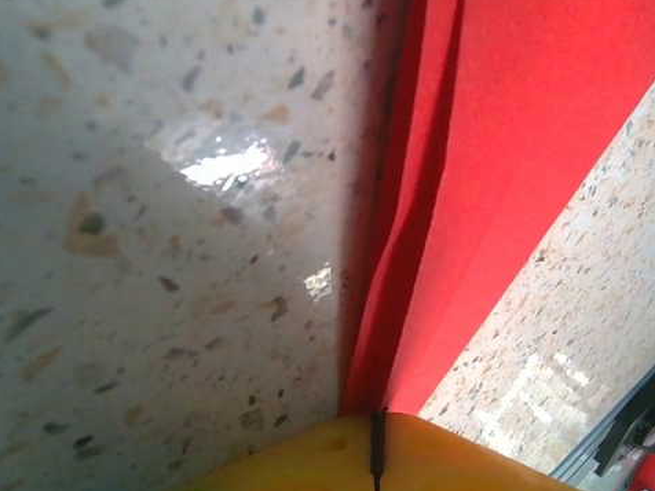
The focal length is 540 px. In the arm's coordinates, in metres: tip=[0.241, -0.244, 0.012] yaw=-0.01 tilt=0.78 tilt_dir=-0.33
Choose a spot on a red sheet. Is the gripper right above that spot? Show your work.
Red sheet: at (549, 19)
Where the gripper would land: (361, 426)
Error right in the image ≈ 0.034 m
Error up in the image ≈ 0.062 m
Image right, in the arm's axes = (cos(yaw), sin(yaw)) = (cos(-0.01), sin(-0.01)) = (1.000, -0.010)
Image up, in the arm's axes = (-sin(yaw), cos(yaw)) = (0.010, 1.000)
Move = error right × image right + error up × image up = 0.034 × (1.000, -0.010) + 0.062 × (0.010, 1.000) = (0.035, 0.062) m
New position = tip + move = (0.241, -0.244) + (0.035, 0.062) = (0.276, -0.182) m
Distance to move = √(0.035² + 0.062²) = 0.071 m
Lined up (within 0.02 m)? 0.071 ≥ 0.02, so no
